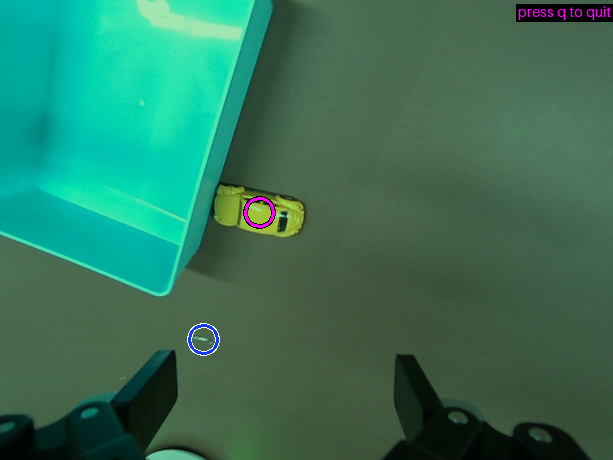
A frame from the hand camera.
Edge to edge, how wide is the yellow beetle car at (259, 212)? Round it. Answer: ~5 cm
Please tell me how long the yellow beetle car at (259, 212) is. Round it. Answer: ~11 cm
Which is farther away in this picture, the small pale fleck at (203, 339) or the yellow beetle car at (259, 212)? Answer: The small pale fleck
